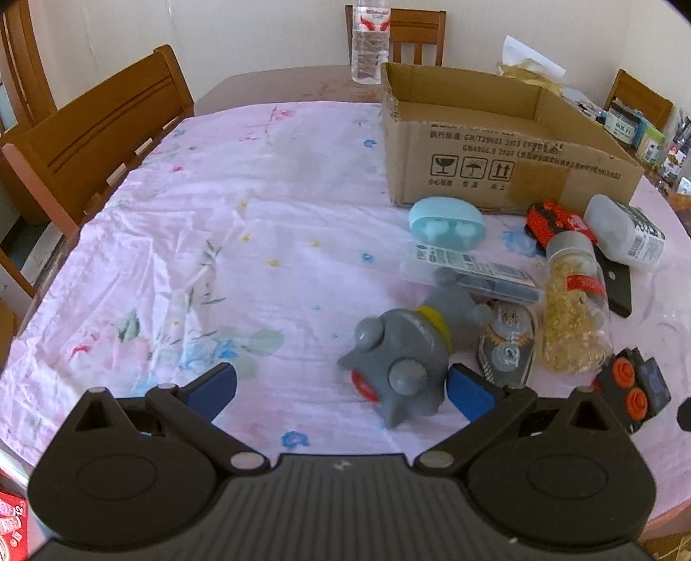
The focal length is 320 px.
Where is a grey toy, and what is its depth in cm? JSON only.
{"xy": [401, 351], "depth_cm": 14.0}
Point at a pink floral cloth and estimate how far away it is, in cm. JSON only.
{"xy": [258, 234], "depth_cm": 23.9}
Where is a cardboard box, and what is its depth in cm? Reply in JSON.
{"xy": [497, 143], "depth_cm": 19.9}
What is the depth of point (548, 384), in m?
0.159
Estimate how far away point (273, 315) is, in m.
0.196
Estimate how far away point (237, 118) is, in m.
0.393
